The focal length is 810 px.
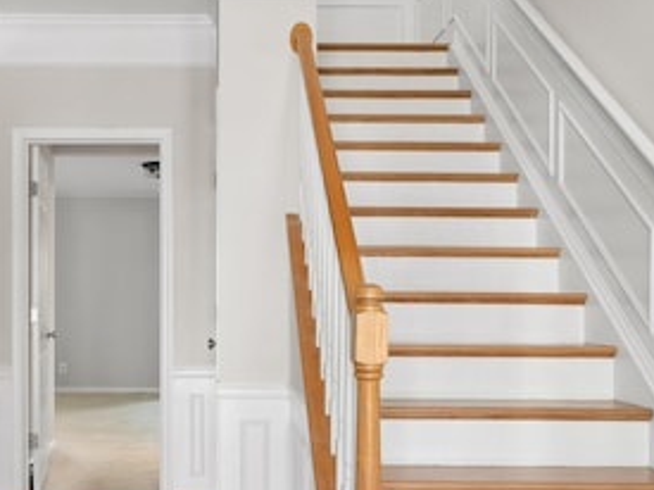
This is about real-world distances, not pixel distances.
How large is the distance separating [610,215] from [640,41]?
0.57 m

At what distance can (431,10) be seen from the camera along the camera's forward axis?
4988mm

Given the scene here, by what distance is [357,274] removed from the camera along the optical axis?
1.97 m

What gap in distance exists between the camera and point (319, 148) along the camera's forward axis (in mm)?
2565

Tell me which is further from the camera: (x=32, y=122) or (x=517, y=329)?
(x=32, y=122)

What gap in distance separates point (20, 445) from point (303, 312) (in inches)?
88.7

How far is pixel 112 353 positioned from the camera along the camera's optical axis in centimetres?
1014

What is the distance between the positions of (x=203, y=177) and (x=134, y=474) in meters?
2.06

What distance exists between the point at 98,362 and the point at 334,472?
8.42 metres

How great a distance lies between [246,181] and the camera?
3522 mm

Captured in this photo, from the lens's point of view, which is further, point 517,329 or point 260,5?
point 260,5

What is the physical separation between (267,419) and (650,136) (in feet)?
5.92

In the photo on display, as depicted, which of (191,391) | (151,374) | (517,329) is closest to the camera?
(517,329)

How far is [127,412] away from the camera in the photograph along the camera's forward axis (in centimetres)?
803

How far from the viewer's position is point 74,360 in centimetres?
1006

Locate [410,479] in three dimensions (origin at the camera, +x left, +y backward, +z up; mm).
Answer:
(-228, -2280, -660)

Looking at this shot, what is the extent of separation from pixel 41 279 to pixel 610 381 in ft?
10.8

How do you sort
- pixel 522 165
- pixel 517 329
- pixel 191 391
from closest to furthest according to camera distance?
pixel 517 329 → pixel 522 165 → pixel 191 391

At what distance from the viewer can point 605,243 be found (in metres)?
2.96

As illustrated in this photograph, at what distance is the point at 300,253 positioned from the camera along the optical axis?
3155mm

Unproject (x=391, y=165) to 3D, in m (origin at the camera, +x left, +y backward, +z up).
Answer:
(-0.27, -3.68, 0.35)

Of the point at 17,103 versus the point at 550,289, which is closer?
the point at 550,289

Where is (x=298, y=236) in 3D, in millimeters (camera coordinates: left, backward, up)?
(123, -3241, 30)
